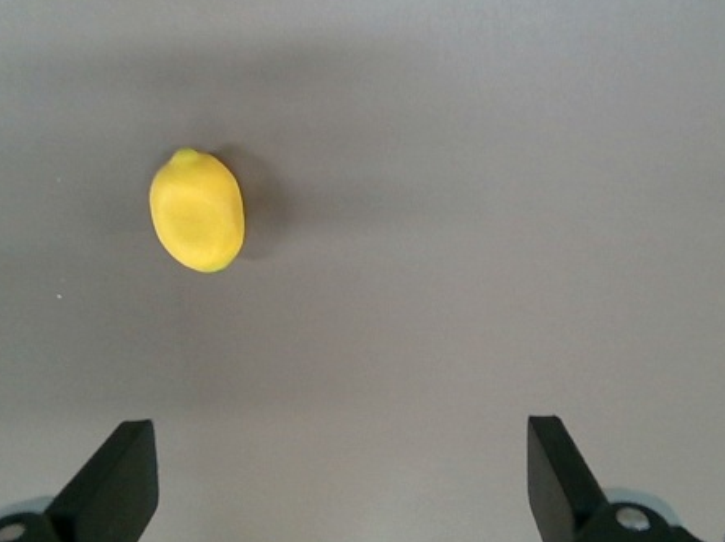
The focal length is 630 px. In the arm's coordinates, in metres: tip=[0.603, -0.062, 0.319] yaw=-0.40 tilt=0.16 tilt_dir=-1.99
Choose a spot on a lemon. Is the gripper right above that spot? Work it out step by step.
Lemon: at (193, 197)
Going straight down, the gripper lands at: (366, 162)
Error right in the picture ≈ -0.116 m
Error up in the picture ≈ -0.011 m
Picture right, in the arm's axes = (cos(yaw), sin(yaw)) = (cos(-0.40), sin(-0.40)) = (0.921, -0.389)
Picture up, in the arm's axes = (-sin(yaw), cos(yaw)) = (0.389, 0.921)
Move = error right * picture right + error up * picture up = -0.116 * (0.921, -0.389) + (-0.011) * (0.389, 0.921) = (-0.111, 0.035) m
New position = tip + move = (0.603, -0.062) + (-0.111, 0.035) = (0.492, -0.027) m
Length of the move = sqrt((-0.111)^2 + 0.035^2) = 0.116 m
Lined up (within 0.02 m)? 0.116 >= 0.02, so no
